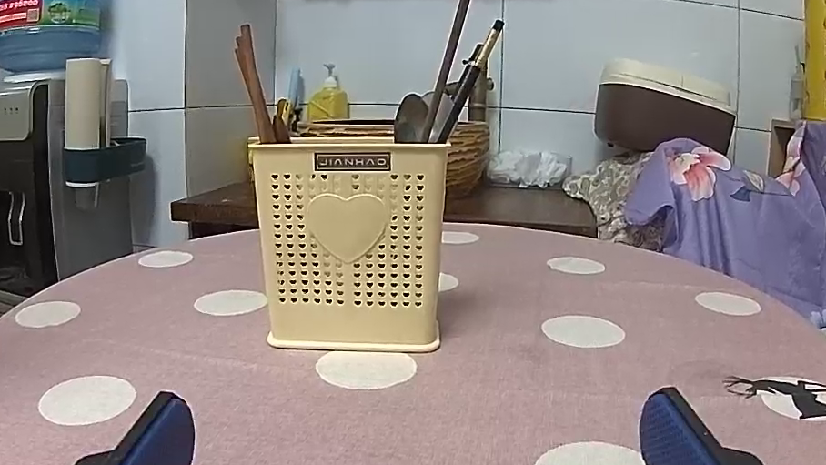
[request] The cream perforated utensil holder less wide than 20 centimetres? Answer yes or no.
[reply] yes
